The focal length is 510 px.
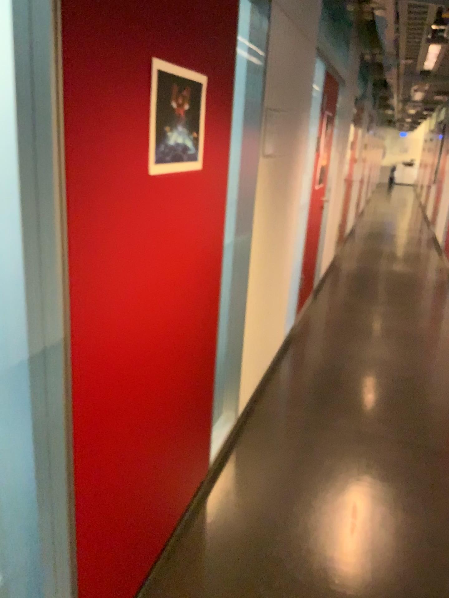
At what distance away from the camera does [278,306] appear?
11.1 ft

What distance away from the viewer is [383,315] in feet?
16.3

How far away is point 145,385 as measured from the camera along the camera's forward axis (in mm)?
1541

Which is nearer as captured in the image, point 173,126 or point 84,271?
point 84,271

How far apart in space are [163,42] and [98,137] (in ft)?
1.24

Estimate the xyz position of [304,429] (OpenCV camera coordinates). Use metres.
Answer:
(0.46, 0.78, 2.89)

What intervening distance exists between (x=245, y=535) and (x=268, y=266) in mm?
1440

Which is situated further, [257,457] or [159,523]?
[257,457]

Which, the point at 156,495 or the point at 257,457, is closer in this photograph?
the point at 156,495

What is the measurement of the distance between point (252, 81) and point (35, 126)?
1.47 m

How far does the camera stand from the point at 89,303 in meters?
1.16

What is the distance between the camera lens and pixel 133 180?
1260 mm

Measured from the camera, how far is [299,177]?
3475mm

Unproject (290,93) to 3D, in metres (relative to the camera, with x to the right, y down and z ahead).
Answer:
(0.40, -1.21, 3.08)

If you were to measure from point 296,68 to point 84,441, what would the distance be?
2669 mm

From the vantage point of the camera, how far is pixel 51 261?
1.05 meters

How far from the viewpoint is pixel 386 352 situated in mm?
4086

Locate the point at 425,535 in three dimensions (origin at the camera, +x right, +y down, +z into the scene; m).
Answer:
(0.86, 1.04, 2.17)

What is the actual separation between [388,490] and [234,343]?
3.43ft

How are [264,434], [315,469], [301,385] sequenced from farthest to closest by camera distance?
[301,385] → [264,434] → [315,469]

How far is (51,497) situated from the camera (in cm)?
119

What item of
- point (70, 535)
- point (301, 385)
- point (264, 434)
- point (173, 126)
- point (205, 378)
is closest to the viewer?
point (70, 535)

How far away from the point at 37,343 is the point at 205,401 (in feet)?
3.92
